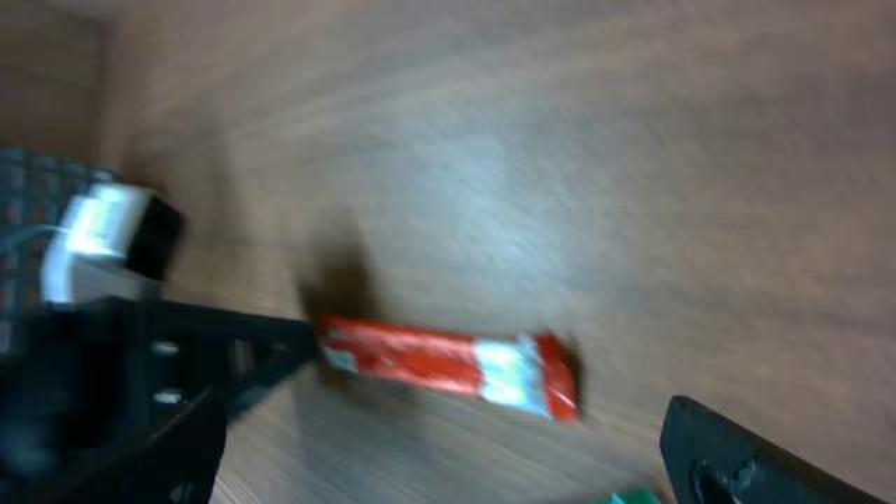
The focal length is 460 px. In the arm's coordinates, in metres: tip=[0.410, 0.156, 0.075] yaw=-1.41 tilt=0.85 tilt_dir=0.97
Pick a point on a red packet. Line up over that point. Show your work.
Red packet: at (508, 371)
Where the gripper would land: (598, 371)
Offset right in the picture: about -0.028 m
Offset up in the picture: about -0.002 m
Picture right, in the arm's axes = (cos(yaw), sin(yaw)) = (cos(-1.41), sin(-1.41)) = (0.160, -0.987)
Picture up, in the arm's axes = (-sin(yaw), cos(yaw)) = (0.987, 0.160)
Move = offset right * picture right + offset up * picture up = -0.028 * (0.160, -0.987) + (-0.002) * (0.987, 0.160) = (-0.006, 0.027) m
Target = tip + move = (0.410, 0.156) + (-0.006, 0.027) = (0.404, 0.183) m
Length of the move = sqrt((-0.006)^2 + 0.027^2) = 0.028 m
Lined up to begin with (within 0.02 m)? 0.028 >= 0.02, so no
